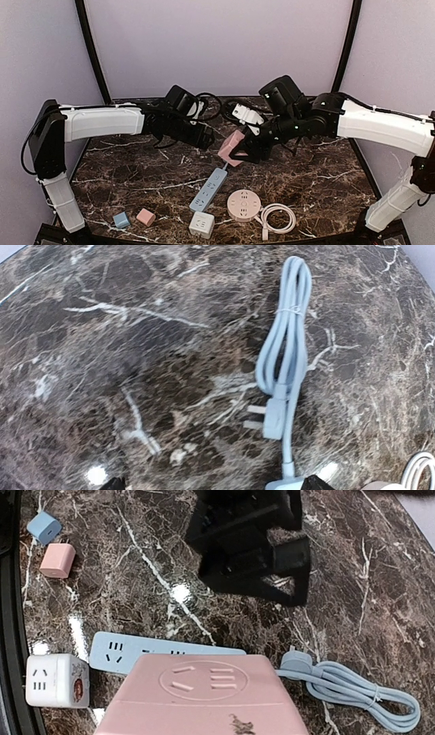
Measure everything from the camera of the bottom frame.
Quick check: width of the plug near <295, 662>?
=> Something like 2.3cm.
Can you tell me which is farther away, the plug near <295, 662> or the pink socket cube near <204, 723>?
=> The more distant is the plug.
